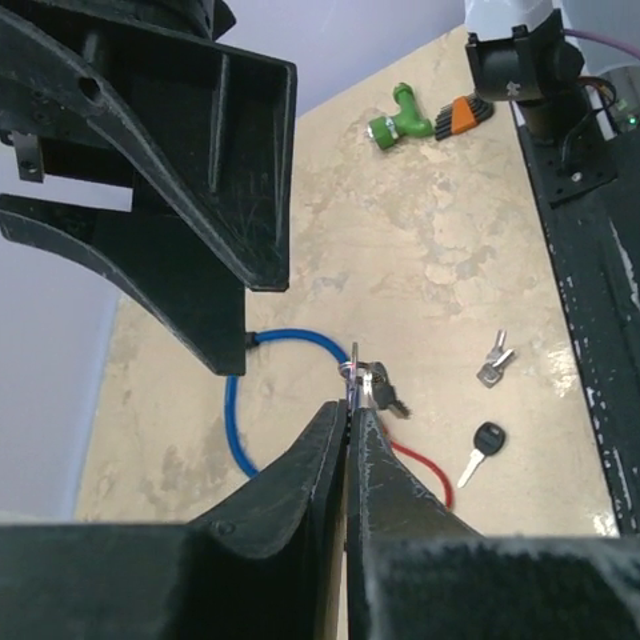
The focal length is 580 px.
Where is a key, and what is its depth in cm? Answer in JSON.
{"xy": [491, 434], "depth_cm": 51.2}
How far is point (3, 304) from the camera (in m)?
0.827
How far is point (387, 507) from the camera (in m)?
0.082
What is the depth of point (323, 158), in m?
0.831
